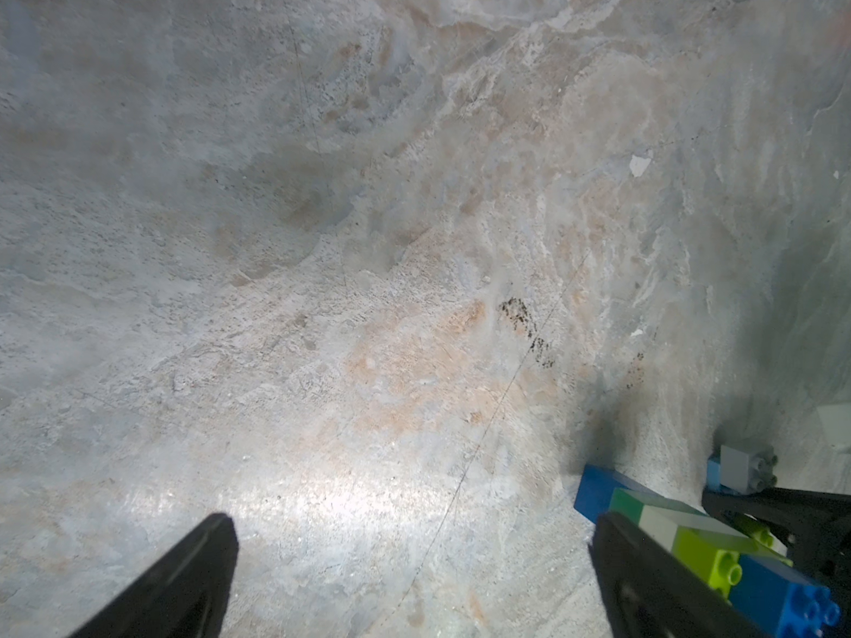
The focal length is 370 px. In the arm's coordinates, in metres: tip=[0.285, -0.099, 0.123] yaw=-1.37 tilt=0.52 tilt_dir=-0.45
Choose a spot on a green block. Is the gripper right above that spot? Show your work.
Green block: pixel (625, 496)
Going straight down, the gripper lands at: (346, 402)
Gap right in the picture ≈ 0.160 m
Gap up in the picture ≈ -0.058 m
Picture right, in the arm's axes = (cos(yaw), sin(yaw)) = (cos(-1.37), sin(-1.37)) = (0.199, -0.980)
Picture up, in the arm's axes = (-sin(yaw), cos(yaw)) = (0.980, 0.199)
Move = gap right × picture right + gap up × picture up = 0.160 × (0.199, -0.980) + (-0.058) × (0.980, 0.199) = (-0.025, -0.168) m
Target = tip + move = (0.285, -0.099) + (-0.025, -0.168) = (0.260, -0.267) m
Distance to move = √((-0.025)² + (-0.168)²) = 0.170 m
Lined up (within 0.02 m)? 0.170 ≥ 0.02, so no
